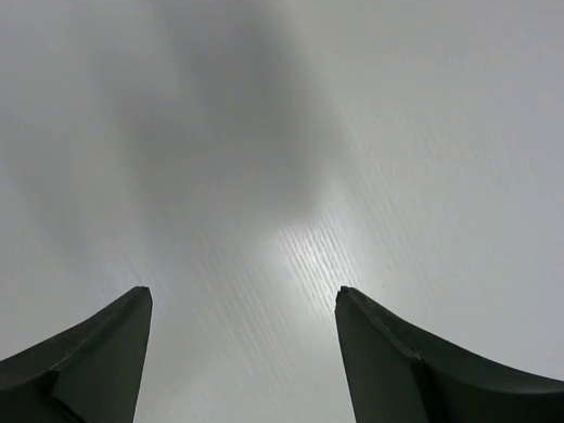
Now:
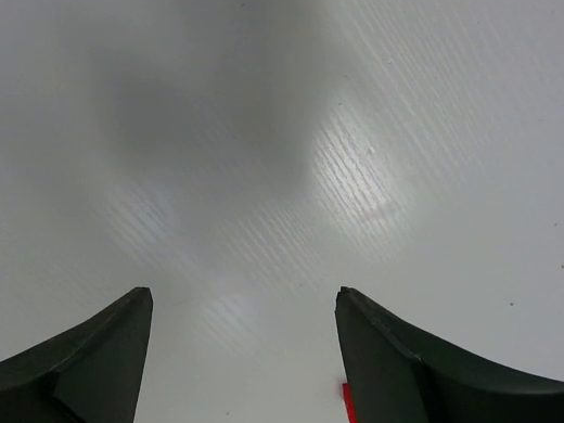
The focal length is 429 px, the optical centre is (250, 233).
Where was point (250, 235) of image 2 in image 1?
[298, 369]
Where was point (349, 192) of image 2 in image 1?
hidden
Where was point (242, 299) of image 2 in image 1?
[280, 417]
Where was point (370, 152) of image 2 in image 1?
hidden
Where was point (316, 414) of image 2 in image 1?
out of view
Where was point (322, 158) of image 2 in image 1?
hidden
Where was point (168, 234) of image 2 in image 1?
[235, 357]
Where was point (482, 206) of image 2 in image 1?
hidden
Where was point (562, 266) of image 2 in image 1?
out of view
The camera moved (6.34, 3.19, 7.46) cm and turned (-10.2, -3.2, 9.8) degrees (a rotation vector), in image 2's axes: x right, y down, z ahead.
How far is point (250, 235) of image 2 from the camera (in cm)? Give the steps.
In image 1: (298, 369)
Lens distortion: small
Without the rotation = (298, 369) rotated by (10.2, 3.2, -9.8) degrees = (336, 278)
Disparity in x = 336 - 250 = 86 px
Pixels from centre = 336 - 250 = 86 px
Depth = (focal length × move right - pixels from centre × move ahead) / disparity = (429 × 6.34 - 86 × 7.46) / 86 = (2719.86 - 641.56) / 86 = 2078.3 / 86 = 24.2 cm
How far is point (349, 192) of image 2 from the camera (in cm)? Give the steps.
In image 1: hidden, so can't triangulate
Depth ≈ 23.0 cm
